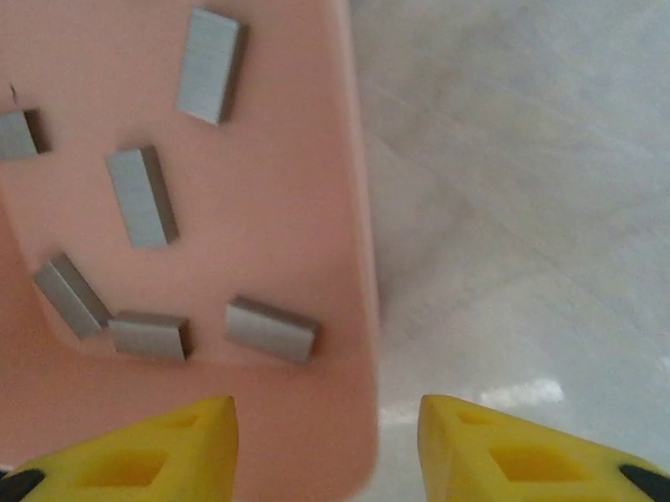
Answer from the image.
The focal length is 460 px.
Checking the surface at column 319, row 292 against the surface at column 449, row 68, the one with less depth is the surface at column 449, row 68.
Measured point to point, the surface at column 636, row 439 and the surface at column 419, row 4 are 12 centimeters apart.
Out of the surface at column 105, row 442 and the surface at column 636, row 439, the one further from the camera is the surface at column 636, row 439.
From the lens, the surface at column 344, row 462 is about 10 centimeters away.
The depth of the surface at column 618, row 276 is 11 centimeters.
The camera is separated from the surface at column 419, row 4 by 10 centimeters.
